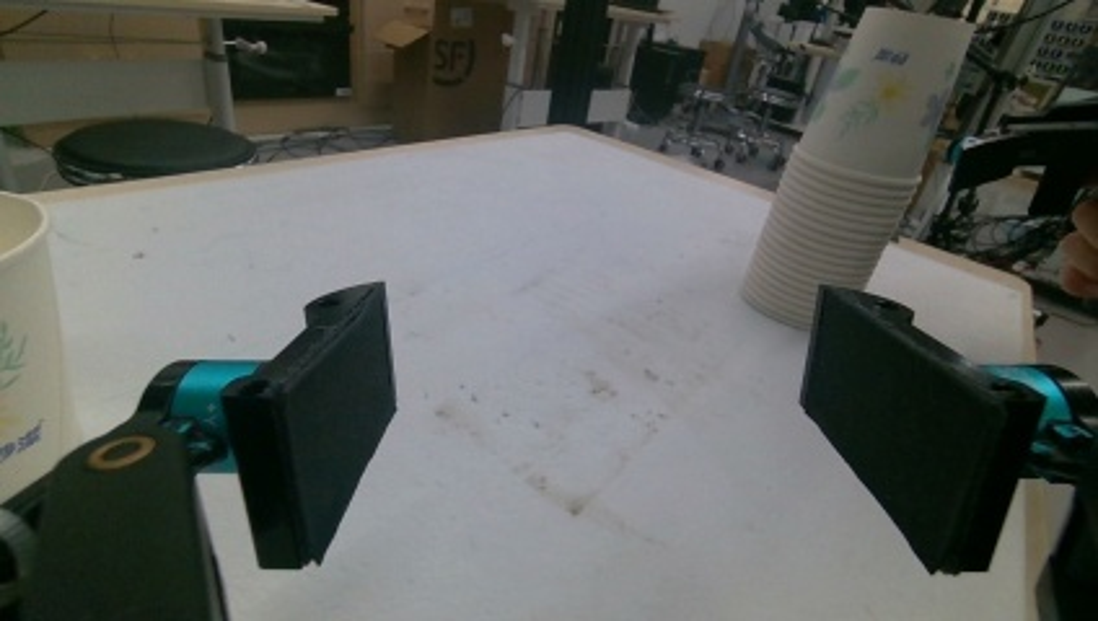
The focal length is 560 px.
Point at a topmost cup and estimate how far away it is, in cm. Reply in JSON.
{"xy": [873, 120], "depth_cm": 29.3}
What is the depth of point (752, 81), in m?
3.752
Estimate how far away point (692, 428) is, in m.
0.250
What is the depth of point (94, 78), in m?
1.545
